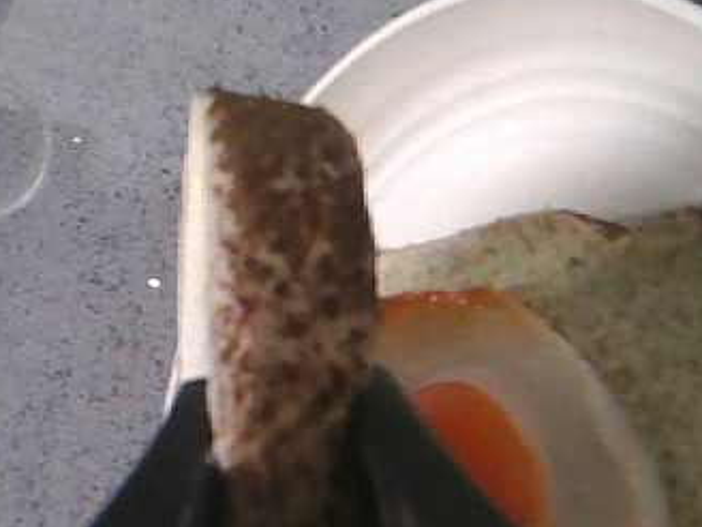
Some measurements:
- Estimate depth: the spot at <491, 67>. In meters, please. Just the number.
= 0.222
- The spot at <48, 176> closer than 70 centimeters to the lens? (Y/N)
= Y.
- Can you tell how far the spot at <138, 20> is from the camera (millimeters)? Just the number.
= 393
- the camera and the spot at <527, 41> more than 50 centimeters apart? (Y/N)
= N.
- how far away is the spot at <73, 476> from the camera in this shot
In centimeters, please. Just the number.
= 35.5
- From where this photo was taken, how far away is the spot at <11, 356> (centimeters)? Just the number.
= 42.0
